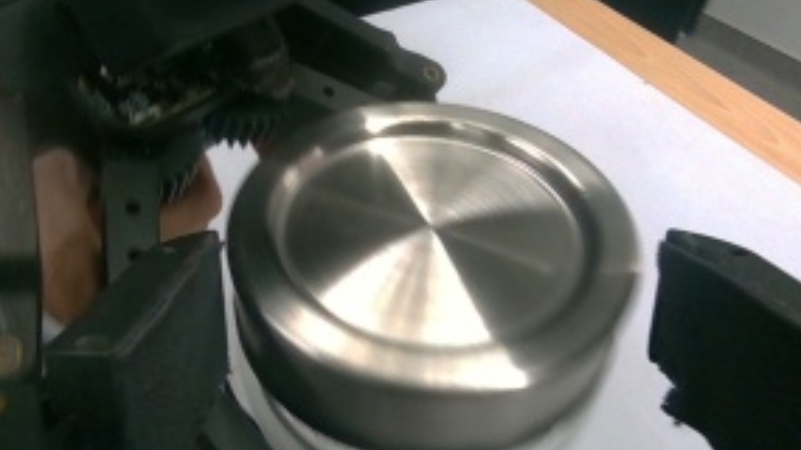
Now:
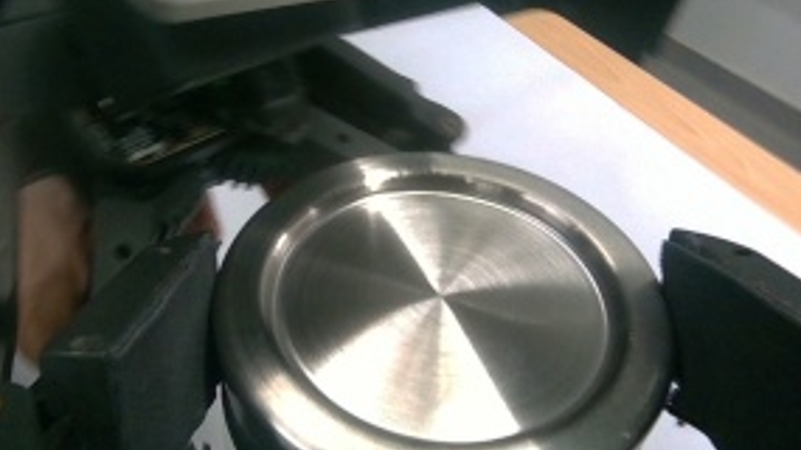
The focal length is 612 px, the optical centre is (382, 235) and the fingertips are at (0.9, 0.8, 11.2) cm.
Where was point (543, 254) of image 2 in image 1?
[524, 190]
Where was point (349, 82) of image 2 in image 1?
[331, 39]
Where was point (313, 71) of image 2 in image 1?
[295, 29]
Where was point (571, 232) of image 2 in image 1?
[550, 171]
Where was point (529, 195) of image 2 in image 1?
[512, 138]
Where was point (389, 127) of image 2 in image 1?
[373, 80]
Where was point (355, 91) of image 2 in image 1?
[337, 47]
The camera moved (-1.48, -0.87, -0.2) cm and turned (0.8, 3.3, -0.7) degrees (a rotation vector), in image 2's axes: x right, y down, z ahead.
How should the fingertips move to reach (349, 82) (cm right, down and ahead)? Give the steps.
Match in image 1: (331, 39)
Lens distortion: small
Without the rotation = (331, 39) rotated by (-0.8, -3.3, 0.7) degrees = (298, 46)
Shift in x = 298 - 349 = -51 px
Pixels from centre = 298 - 382 = -84 px
Depth = (focal length × move right - pixels from centre × move ahead) / shift = (612 × (-1.48) - (-84) × (-0.2)) / (-51) = (-905.76 - 16.8) / (-51) = -922.56 / (-51) = 18.1 cm
Right of the camera = (x - centre x) × depth / focal length = (349 - 382) × 18.1 / 612 = -1.0 cm
Down from the camera = (y - centre y) × depth / focal length = (82 - 235) × 18.1 / 612 = -4.5 cm
Offset = (right, down, depth) - fingertips = (-1.0, -4.5, 18.1) - (0.9, 0.8, 11.2) = (-1.9, -5.3, 6.9) cm
Would the fingertips close on that exact spot? no
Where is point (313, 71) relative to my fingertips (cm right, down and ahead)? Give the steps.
Match in image 1: (295, 29)
Lens distortion: small
Without the rotation = (295, 29) rotated by (-0.8, -3.3, 0.7) degrees = (262, 35)
Shift in x = 262 - 313 = -51 px
Pixels from centre = 262 - 382 = -120 px
Depth = (focal length × move right - pixels from centre × move ahead) / shift = (612 × (-1.48) - (-120) × (-0.2)) / (-51) = (-905.76 - 24) / (-51) = -929.76 / (-51) = 18.2 cm
Right of the camera = (x - centre x) × depth / focal length = (313 - 382) × 18.2 / 612 = -2.1 cm
Down from the camera = (y - centre y) × depth / focal length = (71 - 235) × 18.2 / 612 = -4.9 cm
Offset = (right, down, depth) - fingertips = (-2.1, -4.9, 18.2) - (0.9, 0.8, 11.2) = (-3.0, -5.7, 7.0) cm
Would the fingertips close on that exact spot? no
